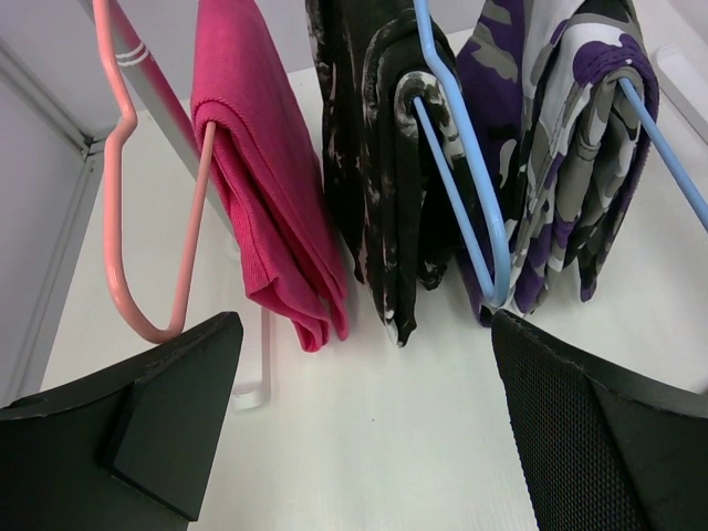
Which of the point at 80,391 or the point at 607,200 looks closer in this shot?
the point at 80,391

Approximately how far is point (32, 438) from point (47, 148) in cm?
77.8

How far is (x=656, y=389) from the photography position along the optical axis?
80 millimetres

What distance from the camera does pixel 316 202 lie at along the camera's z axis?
40.4cm

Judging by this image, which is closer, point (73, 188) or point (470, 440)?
point (470, 440)

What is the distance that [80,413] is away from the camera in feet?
0.23

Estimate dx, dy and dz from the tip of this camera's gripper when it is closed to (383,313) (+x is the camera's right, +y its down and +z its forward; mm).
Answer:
(18, 19, 194)

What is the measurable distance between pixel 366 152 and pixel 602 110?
134mm

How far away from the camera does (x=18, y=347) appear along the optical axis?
54.5cm

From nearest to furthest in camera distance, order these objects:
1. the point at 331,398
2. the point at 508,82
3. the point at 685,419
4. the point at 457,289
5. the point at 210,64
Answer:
the point at 685,419
the point at 210,64
the point at 508,82
the point at 331,398
the point at 457,289

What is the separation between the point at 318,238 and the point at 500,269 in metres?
0.25

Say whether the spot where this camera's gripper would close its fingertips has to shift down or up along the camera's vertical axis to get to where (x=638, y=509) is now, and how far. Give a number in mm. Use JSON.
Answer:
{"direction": "down", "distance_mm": 21}

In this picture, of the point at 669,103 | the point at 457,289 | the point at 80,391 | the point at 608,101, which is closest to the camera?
the point at 80,391

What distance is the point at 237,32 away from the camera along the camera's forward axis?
285 mm

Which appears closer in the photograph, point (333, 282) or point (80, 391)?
point (80, 391)

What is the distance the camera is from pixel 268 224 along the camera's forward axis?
0.28 meters

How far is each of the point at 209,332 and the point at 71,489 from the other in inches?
2.31

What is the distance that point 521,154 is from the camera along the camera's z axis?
28.3cm

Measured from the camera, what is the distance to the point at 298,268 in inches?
13.19

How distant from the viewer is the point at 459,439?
0.36 meters

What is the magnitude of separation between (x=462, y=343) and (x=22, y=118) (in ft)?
2.29

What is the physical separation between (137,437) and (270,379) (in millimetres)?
351

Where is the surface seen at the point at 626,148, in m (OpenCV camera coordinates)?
(0.139, -0.061, 0.223)

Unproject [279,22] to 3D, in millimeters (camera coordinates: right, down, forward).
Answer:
(-115, -348, 613)

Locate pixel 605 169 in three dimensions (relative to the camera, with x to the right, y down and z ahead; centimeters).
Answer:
(14.0, -5.5, 24.3)

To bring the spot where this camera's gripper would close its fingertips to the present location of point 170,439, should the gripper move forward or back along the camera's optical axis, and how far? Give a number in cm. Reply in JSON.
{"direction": "back", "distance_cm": 5.0}

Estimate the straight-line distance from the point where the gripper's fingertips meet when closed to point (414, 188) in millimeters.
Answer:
122
